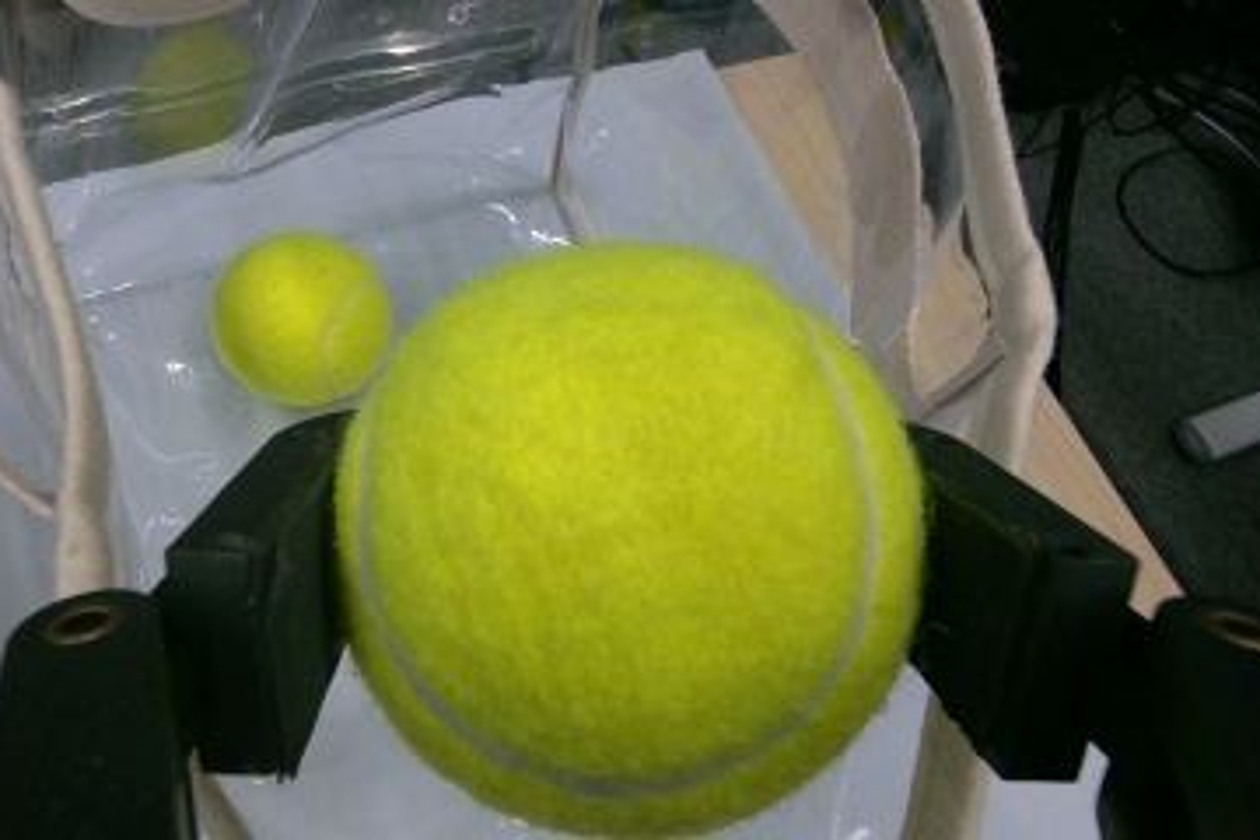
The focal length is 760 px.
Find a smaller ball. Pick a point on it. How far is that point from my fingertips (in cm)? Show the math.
Where the fingertips would meet: at (600, 477), depth ≈ 11.2 cm
Smaller ball: at (299, 316), depth ≈ 26.8 cm
Ahead = object depth − fingertip depth = 26.8 − 11.2 = 15.6 cm
Right of the fingertips ≈ -9.4 cm
Down from the fingertips ≈ -4.5 cm
Total distance = √(ahead² + right² + down²) = √(15.6² + (-9.4)² + (-4.5)²) = 18.8 cm
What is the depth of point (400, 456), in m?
0.08
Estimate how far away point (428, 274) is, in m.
0.35
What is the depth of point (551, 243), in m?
0.36
